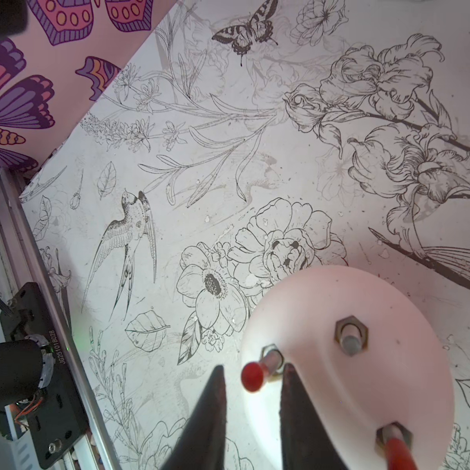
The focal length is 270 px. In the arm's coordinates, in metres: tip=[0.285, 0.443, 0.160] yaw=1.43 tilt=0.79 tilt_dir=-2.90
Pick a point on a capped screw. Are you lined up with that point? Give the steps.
Capped screw: at (271, 359)
Going straight down, the gripper lands at: (261, 375)
Gap right in the picture ~ -0.002 m
Gap up in the picture ~ 0.002 m
Picture right, in the arm's axes = (cos(yaw), sin(yaw)) = (cos(1.43), sin(1.43)) = (0.140, 0.990)
Picture up, in the arm's axes = (-sin(yaw), cos(yaw)) = (-0.990, 0.140)
Move = gap right * picture right + gap up * picture up = -0.002 * (0.140, 0.990) + 0.002 * (-0.990, 0.140) = (-0.002, -0.002) m
New position = tip + move = (0.285, 0.443) + (-0.002, -0.002) = (0.283, 0.441) m
Distance to move = sqrt((-0.002)**2 + (-0.002)**2) = 0.003 m
Lined up (within 0.02 m)? 0.003 < 0.02, so yes
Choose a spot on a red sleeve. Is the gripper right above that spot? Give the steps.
Red sleeve: at (397, 450)
Going straight down, the gripper lands at: (261, 375)
Gap right in the picture ~ 0.047 m
Gap up in the picture ~ -0.022 m
Picture right, in the arm's axes = (cos(yaw), sin(yaw)) = (cos(1.43), sin(1.43)) = (0.140, 0.990)
Picture up, in the arm's axes = (-sin(yaw), cos(yaw)) = (-0.990, 0.140)
Move = gap right * picture right + gap up * picture up = 0.047 * (0.140, 0.990) + (-0.022) * (-0.990, 0.140) = (0.028, 0.043) m
New position = tip + move = (0.285, 0.443) + (0.028, 0.043) = (0.313, 0.486) m
Distance to move = sqrt(0.028**2 + 0.043**2) = 0.051 m
Lined up (within 0.02 m)? 0.051 >= 0.02, so no
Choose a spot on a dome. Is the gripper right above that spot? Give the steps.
Dome: at (350, 390)
Going straight down, the gripper lands at: (261, 375)
Gap right in the picture ~ 0.031 m
Gap up in the picture ~ -0.007 m
Picture right, in the arm's axes = (cos(yaw), sin(yaw)) = (cos(1.43), sin(1.43)) = (0.140, 0.990)
Picture up, in the arm's axes = (-sin(yaw), cos(yaw)) = (-0.990, 0.140)
Move = gap right * picture right + gap up * picture up = 0.031 * (0.140, 0.990) + (-0.007) * (-0.990, 0.140) = (0.011, 0.030) m
New position = tip + move = (0.285, 0.443) + (0.011, 0.030) = (0.296, 0.473) m
Distance to move = sqrt(0.011**2 + 0.030**2) = 0.032 m
Lined up (within 0.02 m)? 0.032 >= 0.02, so no
